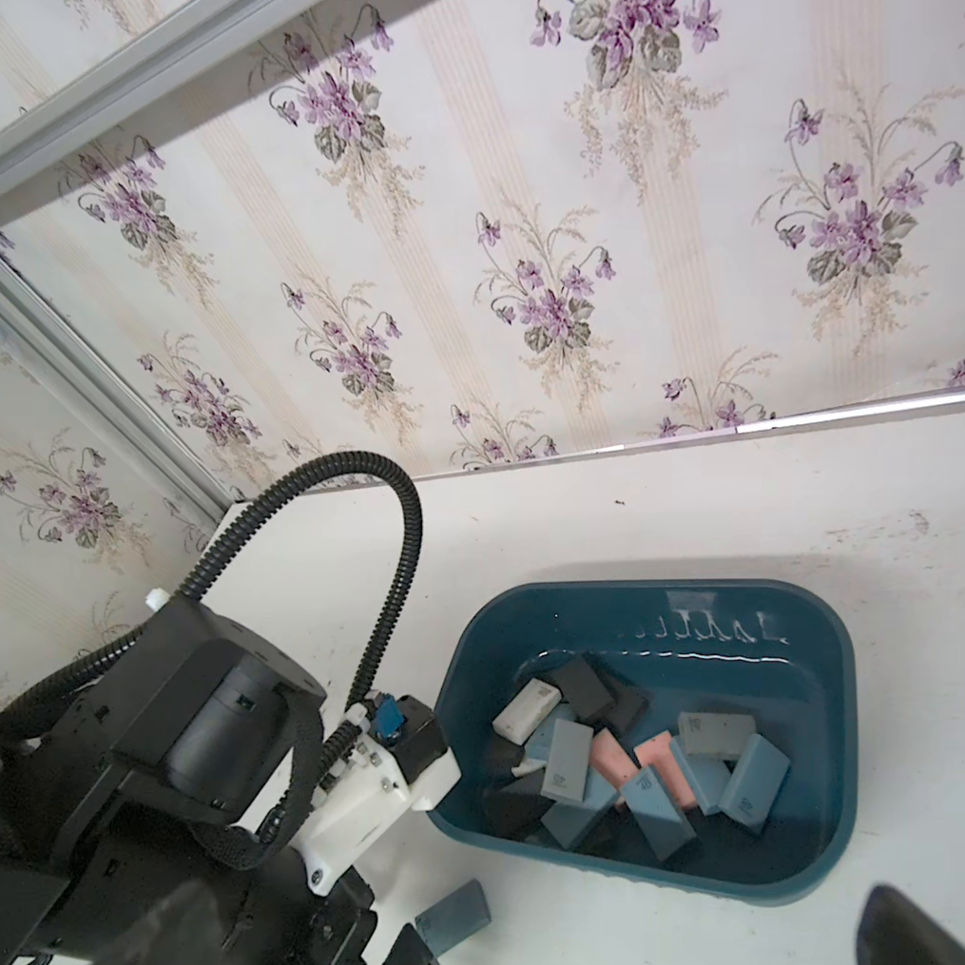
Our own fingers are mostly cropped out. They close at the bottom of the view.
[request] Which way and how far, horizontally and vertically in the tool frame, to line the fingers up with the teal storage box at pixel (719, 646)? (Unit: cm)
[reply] Right 12.4 centimeters and down 14.7 centimeters.
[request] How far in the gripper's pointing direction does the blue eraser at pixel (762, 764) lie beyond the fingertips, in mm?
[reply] 213 millimeters.
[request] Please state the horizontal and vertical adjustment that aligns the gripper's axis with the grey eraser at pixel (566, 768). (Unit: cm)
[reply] Right 2.3 centimeters and down 19.2 centimeters.
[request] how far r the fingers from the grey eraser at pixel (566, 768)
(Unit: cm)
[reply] 30.2 centimeters.
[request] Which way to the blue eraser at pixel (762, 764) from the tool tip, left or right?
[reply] Right.
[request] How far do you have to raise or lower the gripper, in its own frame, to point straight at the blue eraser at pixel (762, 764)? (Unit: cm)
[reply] Down 17.0 centimeters.
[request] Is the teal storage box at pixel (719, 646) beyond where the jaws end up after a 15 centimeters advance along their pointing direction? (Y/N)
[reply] Y.
